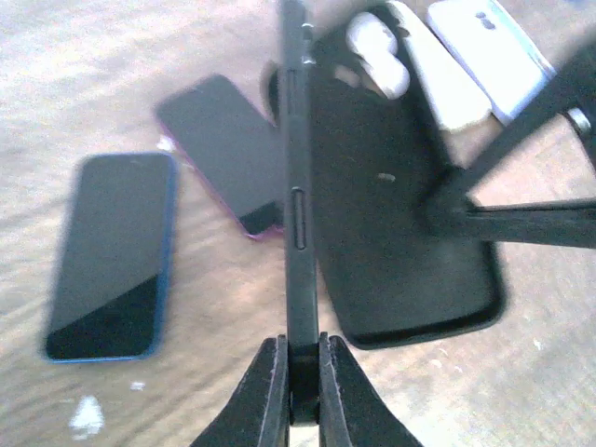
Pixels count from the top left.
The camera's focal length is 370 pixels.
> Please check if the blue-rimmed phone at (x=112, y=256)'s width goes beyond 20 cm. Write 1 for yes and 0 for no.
0
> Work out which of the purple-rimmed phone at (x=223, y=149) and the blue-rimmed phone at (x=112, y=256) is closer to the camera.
The blue-rimmed phone is closest.
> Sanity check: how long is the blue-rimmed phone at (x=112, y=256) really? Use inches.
It's 5.8 in long.
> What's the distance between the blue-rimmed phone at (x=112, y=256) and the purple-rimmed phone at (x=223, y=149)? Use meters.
Straight line: 0.111 m.
